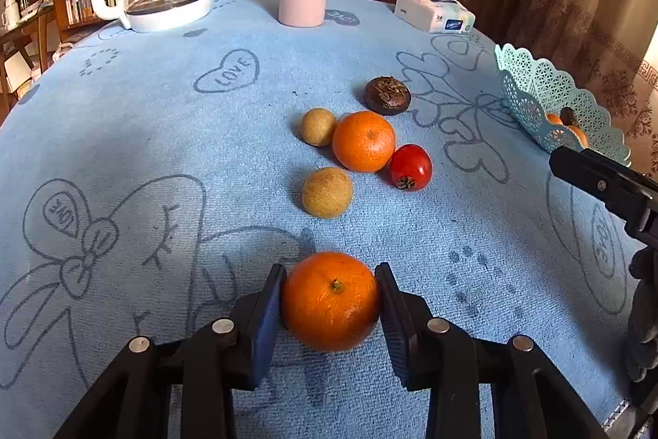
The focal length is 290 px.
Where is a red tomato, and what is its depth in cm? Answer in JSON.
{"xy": [409, 161], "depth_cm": 16.8}
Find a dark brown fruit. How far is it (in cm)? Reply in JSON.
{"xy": [386, 96], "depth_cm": 21.9}
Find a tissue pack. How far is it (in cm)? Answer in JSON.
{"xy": [428, 15], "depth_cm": 38.2}
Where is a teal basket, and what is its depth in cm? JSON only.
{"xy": [535, 87], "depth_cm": 31.1}
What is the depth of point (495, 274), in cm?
14.9
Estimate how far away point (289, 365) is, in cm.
10.6
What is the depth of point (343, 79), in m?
0.26
